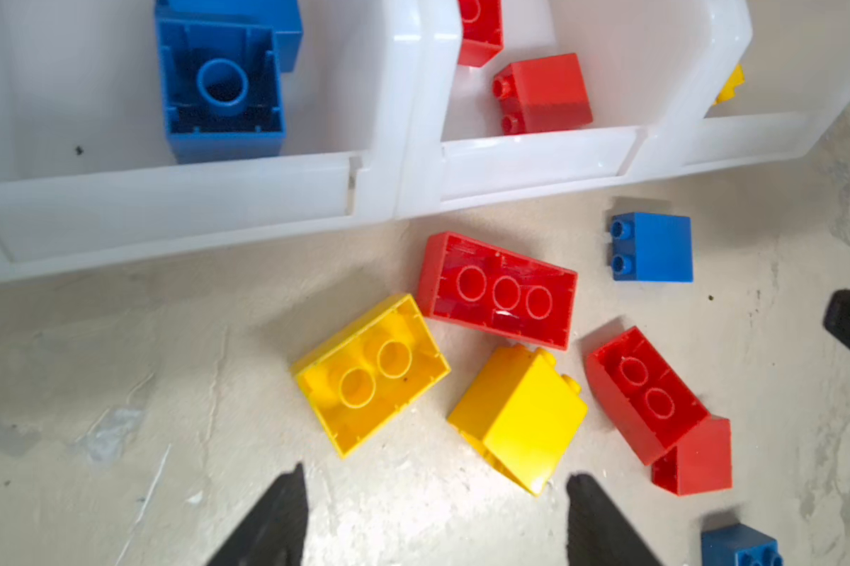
(1) Cutting the photo along a vertical line between the blue lego @ (743, 562) and the yellow brick @ (370, 371), which half, right or left, would the yellow brick @ (370, 371) end up in?
Solution: left
(2) Cropping away the lower part of the picture bit by bit, which of the blue lego @ (743, 562) or the yellow brick @ (370, 371) is the last to remain?
Solution: the yellow brick
(3) With x increasing rightward in the image, would sorting the list [the blue lego @ (743, 562), the long red lego @ (488, 288)] by descending x leave it unchanged?
Solution: yes
(4) If pixels are streamed from the bottom row upward, does the yellow brick @ (370, 371) arrive after the blue lego @ (743, 562)?
Solution: yes
